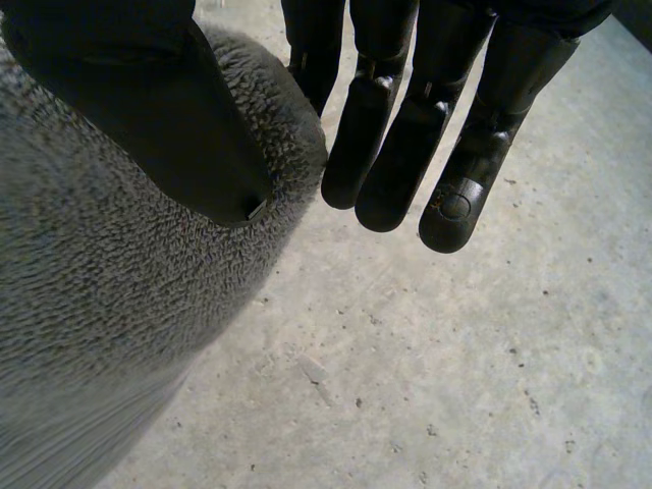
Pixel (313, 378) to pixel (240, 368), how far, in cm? 9.4 centimetres
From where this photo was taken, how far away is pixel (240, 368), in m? 0.505 metres
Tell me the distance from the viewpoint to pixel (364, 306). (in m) 0.578 metres
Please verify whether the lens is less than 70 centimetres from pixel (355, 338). Yes
